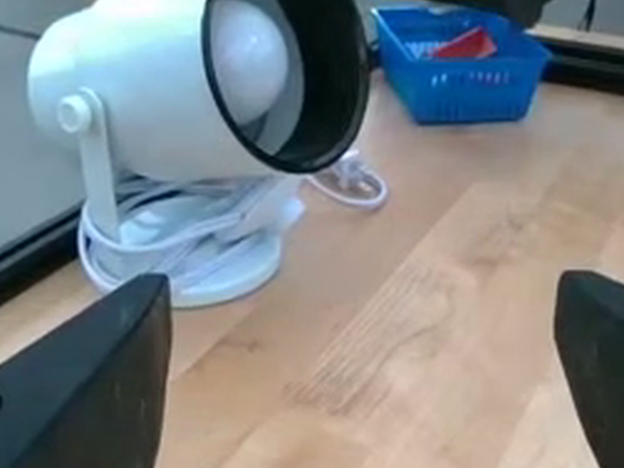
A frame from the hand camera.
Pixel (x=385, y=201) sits 52.1 centimeters from the camera.
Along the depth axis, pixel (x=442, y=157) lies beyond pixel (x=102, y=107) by 22.4 centimeters.
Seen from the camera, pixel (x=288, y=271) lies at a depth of 45.1 centimeters.
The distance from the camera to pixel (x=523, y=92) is 61.8 centimeters.
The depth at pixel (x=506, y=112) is 62.7 centimeters.
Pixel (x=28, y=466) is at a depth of 6.4 centimeters.
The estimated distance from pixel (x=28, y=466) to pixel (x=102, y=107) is 30.8 centimeters.
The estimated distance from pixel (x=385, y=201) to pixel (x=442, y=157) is 8.1 centimeters.
